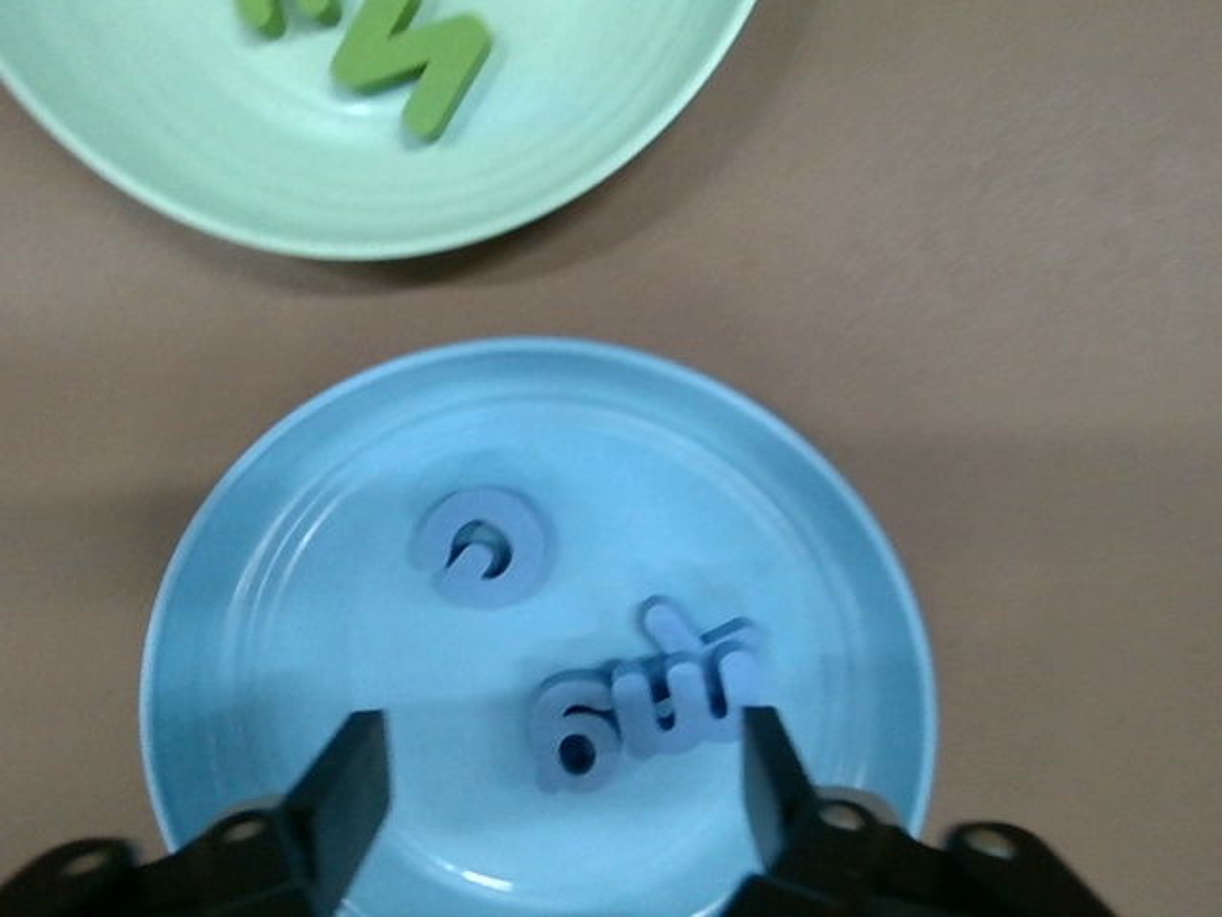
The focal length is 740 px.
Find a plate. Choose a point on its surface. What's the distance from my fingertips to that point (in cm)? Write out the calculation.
Where the fingertips would meet: at (566, 730), depth ~ 16.4 cm
Plate: at (298, 616), depth ~ 20.4 cm
Ahead = object depth - fingertip depth = 20.4 - 16.4 = 4.0 cm
Right of the fingertips ~ -7.7 cm
Down from the fingertips ~ -1.7 cm
Total distance = sqrt(ahead**2 + right**2 + down**2) = sqrt(4.0**2 + (-7.7)**2 + (-1.7)**2) = 8.8 cm
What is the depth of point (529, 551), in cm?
20.4
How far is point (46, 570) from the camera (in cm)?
21.3
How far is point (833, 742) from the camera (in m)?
0.203
